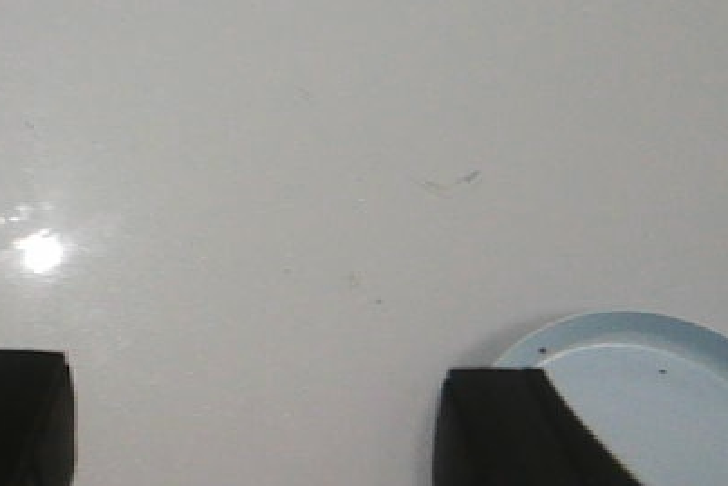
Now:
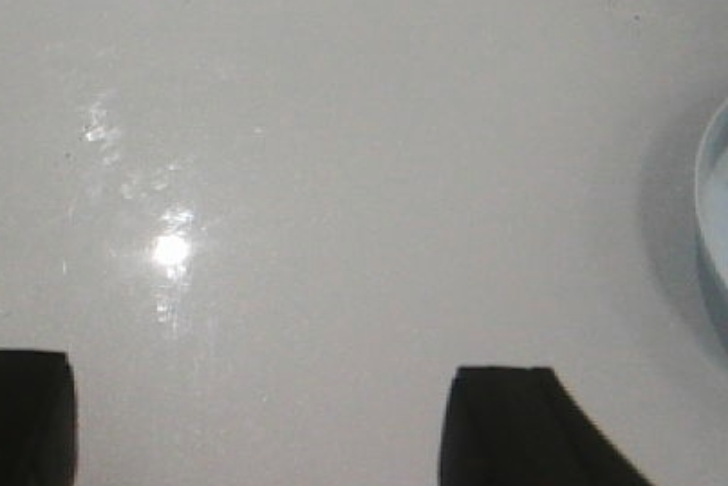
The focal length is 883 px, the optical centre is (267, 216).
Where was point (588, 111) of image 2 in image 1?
[337, 426]
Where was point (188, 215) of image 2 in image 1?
out of view
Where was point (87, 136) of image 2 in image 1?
out of view
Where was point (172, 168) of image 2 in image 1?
out of view
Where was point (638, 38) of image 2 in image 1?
[368, 326]
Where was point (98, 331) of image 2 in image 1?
out of view
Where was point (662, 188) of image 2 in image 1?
out of view
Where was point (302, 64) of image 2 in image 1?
hidden
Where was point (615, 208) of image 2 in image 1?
out of view
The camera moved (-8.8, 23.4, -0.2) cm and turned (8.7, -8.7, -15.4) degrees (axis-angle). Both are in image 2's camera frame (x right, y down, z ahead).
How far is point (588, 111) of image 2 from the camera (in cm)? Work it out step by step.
Same point in image 1: (337, 426)
Lens distortion: small
Corrected for the turn = (337, 426) rotated by (-8.7, 8.7, 15.4) degrees = (398, 609)
Shift in y = 609 - 111 = 498 px
Pixels from centre = 609 - 216 = 393 px
Depth = (focal length × move down - pixels from centre × move ahead) / shift = (883 × 23.4 - 393 × (-0.2)) / 498 = (20662.2 - (-78.6)) / 498 = 20740.8 / 498 = 41.6 cm
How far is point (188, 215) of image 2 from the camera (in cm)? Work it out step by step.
Same point in image 1: out of view, so can't triangulate
Depth by eye ≈ 39.5 cm
